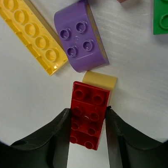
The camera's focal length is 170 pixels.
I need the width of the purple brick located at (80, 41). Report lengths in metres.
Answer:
Approx. 0.033 m.
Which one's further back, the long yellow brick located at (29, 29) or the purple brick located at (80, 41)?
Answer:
The long yellow brick.
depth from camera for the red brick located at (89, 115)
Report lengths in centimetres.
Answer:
Approx. 14.3 cm.
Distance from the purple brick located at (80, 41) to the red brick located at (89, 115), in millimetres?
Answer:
Approx. 64 mm.
